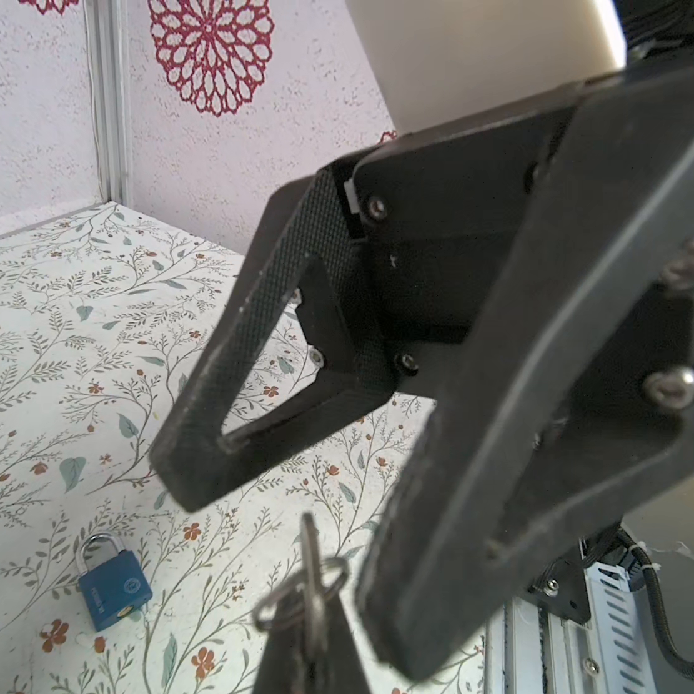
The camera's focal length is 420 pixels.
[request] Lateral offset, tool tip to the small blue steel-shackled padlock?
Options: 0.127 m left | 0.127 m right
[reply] 0.127 m left
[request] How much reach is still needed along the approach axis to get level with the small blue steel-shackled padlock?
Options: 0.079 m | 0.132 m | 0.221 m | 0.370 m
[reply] 0.132 m
